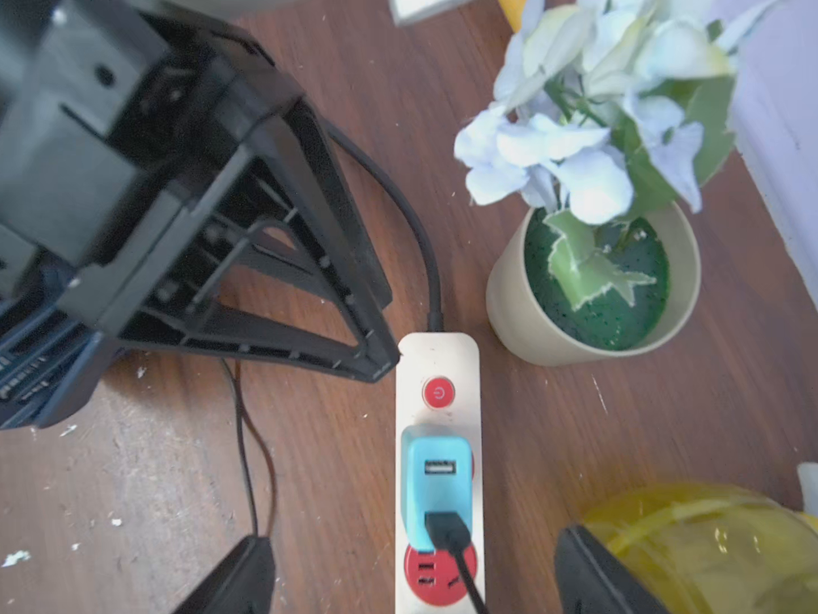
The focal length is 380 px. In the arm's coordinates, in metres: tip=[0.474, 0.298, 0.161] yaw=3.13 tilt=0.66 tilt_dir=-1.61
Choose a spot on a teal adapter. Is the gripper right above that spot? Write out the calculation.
Teal adapter: at (434, 482)
Where the gripper would land: (393, 474)
Error right in the picture: about 0.018 m
Error up in the picture: about 0.004 m
Picture right, in the arm's axes = (cos(yaw), sin(yaw)) = (cos(3.13), sin(3.13)) = (-1.000, 0.012)
Picture up, in the arm's axes = (-sin(yaw), cos(yaw)) = (-0.012, -1.000)
Move = error right * picture right + error up * picture up = 0.018 * (-1.000, 0.012) + 0.004 * (-0.012, -1.000) = (-0.018, -0.004) m
Target = tip + move = (0.474, 0.298) + (-0.018, -0.004) = (0.456, 0.294) m
Distance to move = sqrt((-0.018)^2 + (-0.004)^2) = 0.018 m
Lined up (within 0.02 m)? 0.018 < 0.02, so yes
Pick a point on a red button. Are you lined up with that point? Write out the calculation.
Red button: at (439, 392)
Where the gripper would land: (393, 474)
Error right in the picture: about 0.024 m
Error up in the picture: about 0.042 m
Picture right, in the arm's axes = (cos(yaw), sin(yaw)) = (cos(3.13), sin(3.13)) = (-1.000, 0.012)
Picture up, in the arm's axes = (-sin(yaw), cos(yaw)) = (-0.012, -1.000)
Move = error right * picture right + error up * picture up = 0.024 * (-1.000, 0.012) + 0.042 * (-0.012, -1.000) = (-0.025, -0.042) m
Target = tip + move = (0.474, 0.298) + (-0.025, -0.042) = (0.449, 0.256) m
Distance to move = sqrt((-0.025)^2 + (-0.042)^2) = 0.049 m
Lined up (within 0.02 m)? 0.049 >= 0.02, so no
